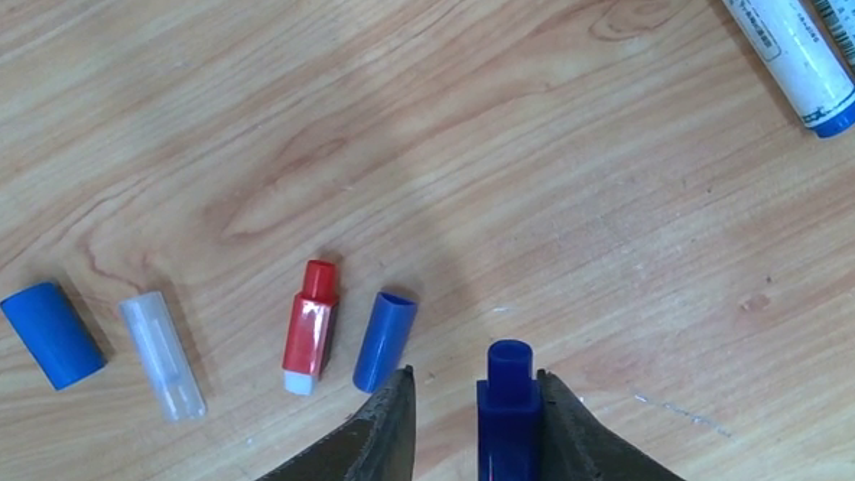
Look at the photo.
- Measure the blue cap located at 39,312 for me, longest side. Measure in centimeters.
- 3.0 centimetres
